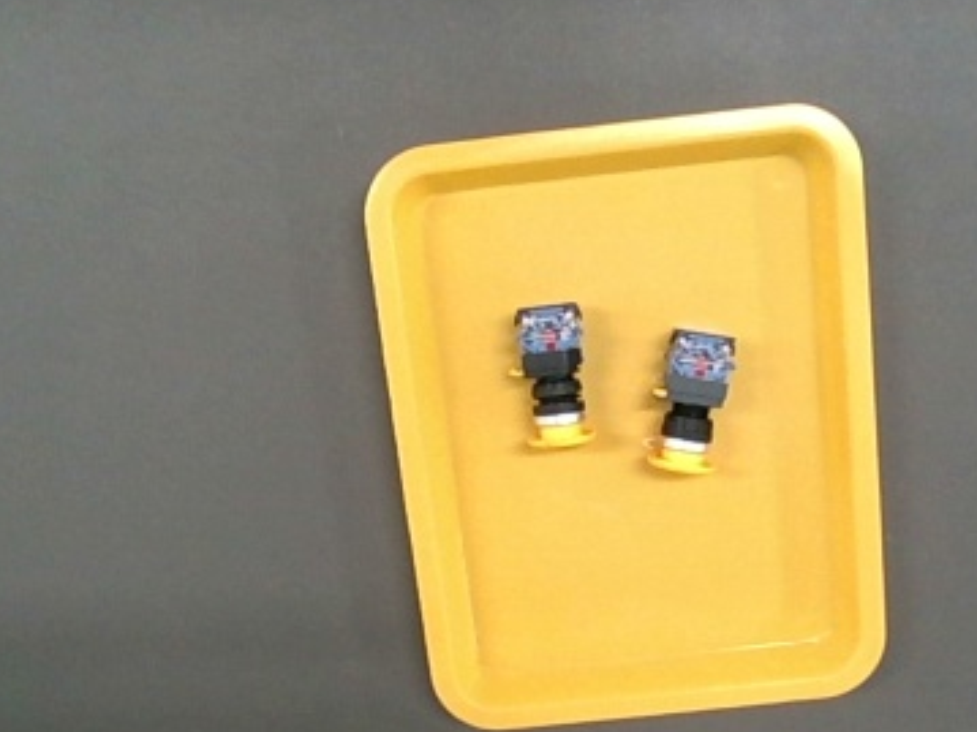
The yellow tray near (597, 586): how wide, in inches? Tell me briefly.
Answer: About 10.5 in, judging by the image.
